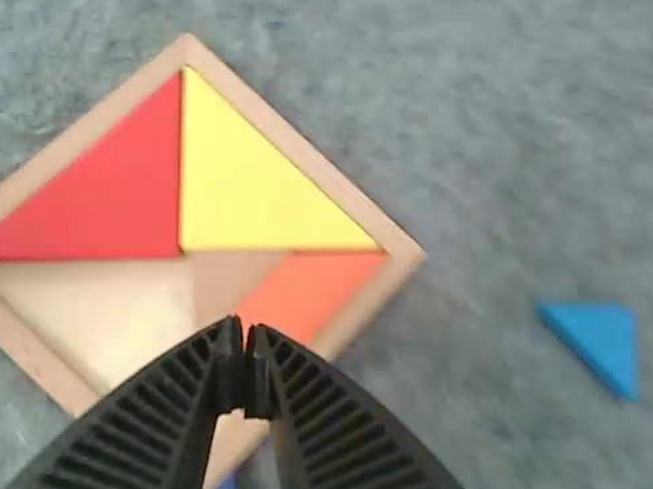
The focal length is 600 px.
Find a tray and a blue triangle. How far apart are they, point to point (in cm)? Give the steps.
Tray: pixel (108, 303), depth ≈ 20.5 cm
Blue triangle: pixel (593, 340), depth ≈ 21.5 cm
Offset across the image ≈ 17.0 cm
Depth offset = 21.5 - 20.5 = 1.0 cm
Straight-line distance = sqrt(offset across the image^2 + depth offset^2) = sqrt(17.0^2 + 1.0^2) = 17.0 cm
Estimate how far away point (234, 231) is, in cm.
20.7
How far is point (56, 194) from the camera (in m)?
0.203
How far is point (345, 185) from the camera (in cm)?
21.6
